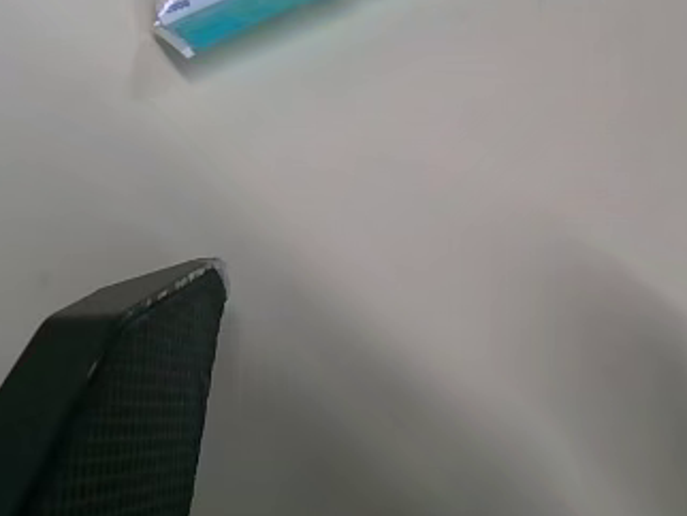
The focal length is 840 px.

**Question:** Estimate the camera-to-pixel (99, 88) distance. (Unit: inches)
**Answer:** about 6.0 in

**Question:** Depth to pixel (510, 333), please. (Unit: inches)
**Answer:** about 5.0 in

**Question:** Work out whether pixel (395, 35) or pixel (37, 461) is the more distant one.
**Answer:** pixel (395, 35)

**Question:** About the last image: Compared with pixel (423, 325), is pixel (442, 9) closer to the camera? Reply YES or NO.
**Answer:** NO

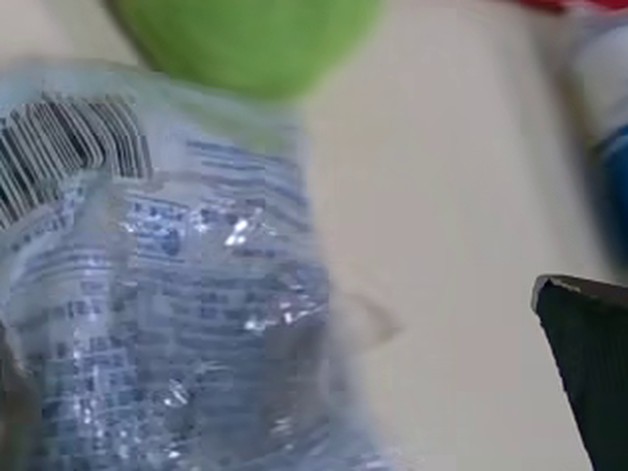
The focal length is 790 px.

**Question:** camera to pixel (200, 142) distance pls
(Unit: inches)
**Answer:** about 4.7 in

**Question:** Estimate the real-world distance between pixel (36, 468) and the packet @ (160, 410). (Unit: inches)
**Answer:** about 0.7 in

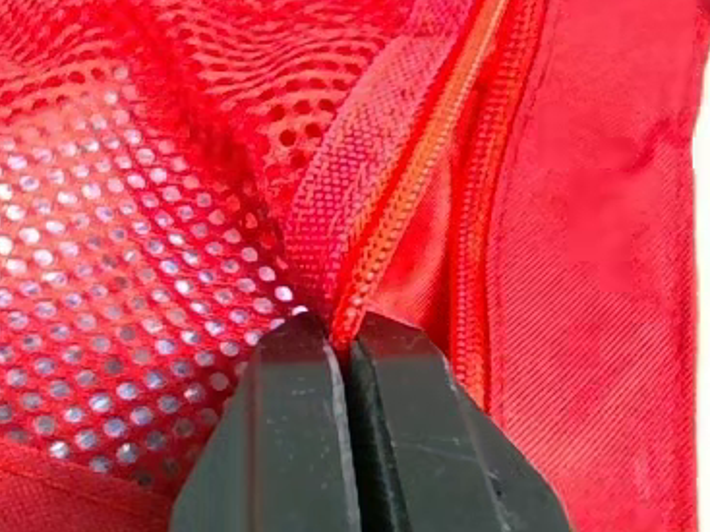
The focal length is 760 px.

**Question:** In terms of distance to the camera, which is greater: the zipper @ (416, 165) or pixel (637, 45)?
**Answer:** pixel (637, 45)

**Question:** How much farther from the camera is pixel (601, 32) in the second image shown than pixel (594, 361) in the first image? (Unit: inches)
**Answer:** 4.3 in

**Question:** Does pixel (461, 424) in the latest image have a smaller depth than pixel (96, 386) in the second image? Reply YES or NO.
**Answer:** YES

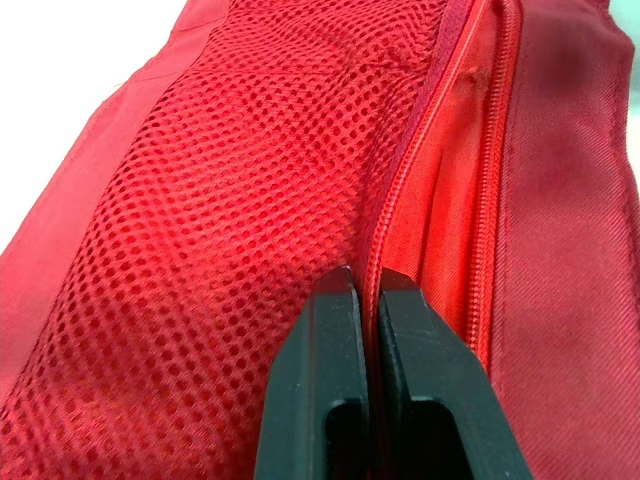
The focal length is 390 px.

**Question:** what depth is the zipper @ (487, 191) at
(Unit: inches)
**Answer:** about 4.2 in

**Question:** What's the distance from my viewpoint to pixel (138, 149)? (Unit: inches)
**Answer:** about 4.8 in

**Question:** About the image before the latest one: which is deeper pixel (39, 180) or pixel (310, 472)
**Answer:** pixel (39, 180)

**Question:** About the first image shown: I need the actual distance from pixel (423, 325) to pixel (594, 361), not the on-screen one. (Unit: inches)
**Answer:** about 1.1 in

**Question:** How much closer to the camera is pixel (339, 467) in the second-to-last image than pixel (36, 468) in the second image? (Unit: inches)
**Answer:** 1.0 in

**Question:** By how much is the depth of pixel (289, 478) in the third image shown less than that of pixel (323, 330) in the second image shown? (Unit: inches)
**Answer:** 2.6 in

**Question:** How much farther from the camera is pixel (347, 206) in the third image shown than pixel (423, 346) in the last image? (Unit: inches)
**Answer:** 1.2 in

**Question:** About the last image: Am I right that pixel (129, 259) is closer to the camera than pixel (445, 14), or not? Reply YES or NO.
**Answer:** YES

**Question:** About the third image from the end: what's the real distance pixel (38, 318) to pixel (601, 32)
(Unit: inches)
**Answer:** about 7.7 in

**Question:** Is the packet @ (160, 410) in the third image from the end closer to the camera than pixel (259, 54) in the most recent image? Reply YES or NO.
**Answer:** YES

